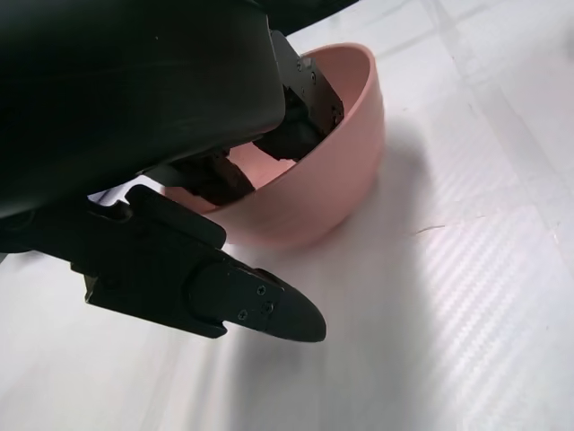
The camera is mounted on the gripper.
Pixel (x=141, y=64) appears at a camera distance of 6.2 cm.
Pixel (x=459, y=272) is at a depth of 13.1 cm.
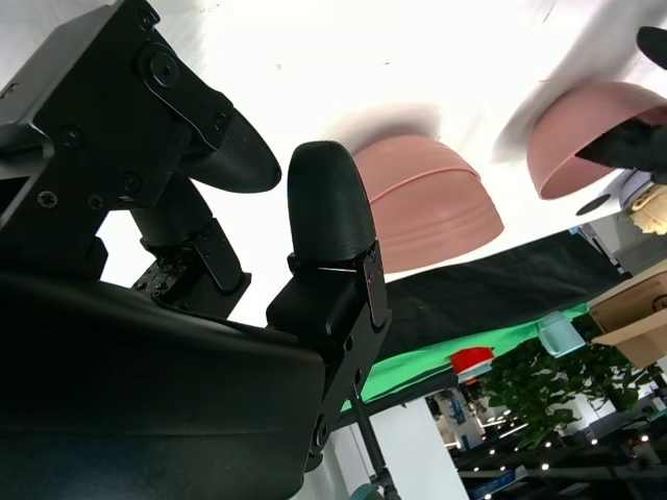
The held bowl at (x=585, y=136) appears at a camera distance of 32.8 cm.
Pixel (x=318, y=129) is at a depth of 28.7 cm.
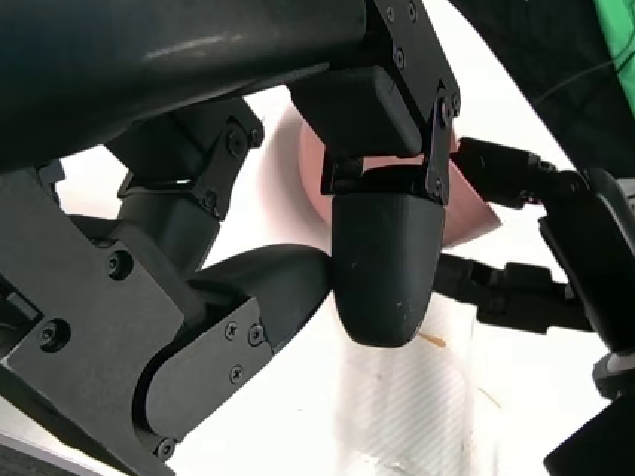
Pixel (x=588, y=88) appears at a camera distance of 90.5 cm.
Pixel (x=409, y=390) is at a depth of 36.6 cm.
